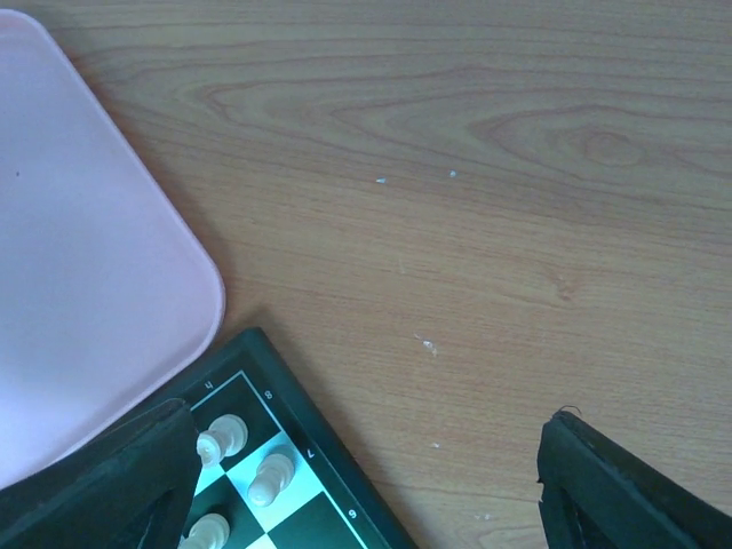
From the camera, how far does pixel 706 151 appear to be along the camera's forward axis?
0.703 ft

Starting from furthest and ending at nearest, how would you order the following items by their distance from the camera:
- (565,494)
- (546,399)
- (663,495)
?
1. (546,399)
2. (565,494)
3. (663,495)

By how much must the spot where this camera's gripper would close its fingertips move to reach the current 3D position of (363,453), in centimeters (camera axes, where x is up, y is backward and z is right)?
(-5.2, -11.7, -0.3)

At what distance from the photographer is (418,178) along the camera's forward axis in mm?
224

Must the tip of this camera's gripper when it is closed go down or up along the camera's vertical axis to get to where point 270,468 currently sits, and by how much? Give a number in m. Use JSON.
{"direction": "down", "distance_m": 0.048}

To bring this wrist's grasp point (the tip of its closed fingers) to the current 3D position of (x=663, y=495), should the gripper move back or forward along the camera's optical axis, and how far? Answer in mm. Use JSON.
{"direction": "back", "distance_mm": 35}

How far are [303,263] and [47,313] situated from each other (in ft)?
0.443

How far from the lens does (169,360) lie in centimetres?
21.9

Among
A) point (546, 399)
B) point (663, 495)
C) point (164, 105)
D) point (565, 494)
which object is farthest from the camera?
point (164, 105)

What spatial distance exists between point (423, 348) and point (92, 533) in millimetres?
167

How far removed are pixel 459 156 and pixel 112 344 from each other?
19.8cm

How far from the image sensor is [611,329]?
21.0 centimetres

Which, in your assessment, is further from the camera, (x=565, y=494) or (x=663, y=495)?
(x=565, y=494)

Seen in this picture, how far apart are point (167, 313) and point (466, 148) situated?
0.559 feet

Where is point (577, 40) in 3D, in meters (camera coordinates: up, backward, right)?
(0.118, -0.224, 0.106)

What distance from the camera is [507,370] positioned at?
0.694 feet

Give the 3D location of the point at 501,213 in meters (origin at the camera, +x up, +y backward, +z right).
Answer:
(0.029, -0.219, 0.066)

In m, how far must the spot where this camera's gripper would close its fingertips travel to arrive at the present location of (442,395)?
0.124

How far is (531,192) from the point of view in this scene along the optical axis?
219 millimetres

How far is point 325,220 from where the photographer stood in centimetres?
22.5

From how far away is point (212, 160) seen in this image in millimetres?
232

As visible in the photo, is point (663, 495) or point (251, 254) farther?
point (251, 254)

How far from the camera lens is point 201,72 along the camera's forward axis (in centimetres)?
23.8

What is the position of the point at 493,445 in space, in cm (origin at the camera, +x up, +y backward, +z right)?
(-8.0, -20.8, 5.9)

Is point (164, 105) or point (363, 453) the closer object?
point (363, 453)

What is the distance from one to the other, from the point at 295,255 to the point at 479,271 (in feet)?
0.298

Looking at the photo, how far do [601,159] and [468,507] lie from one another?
17.8 cm
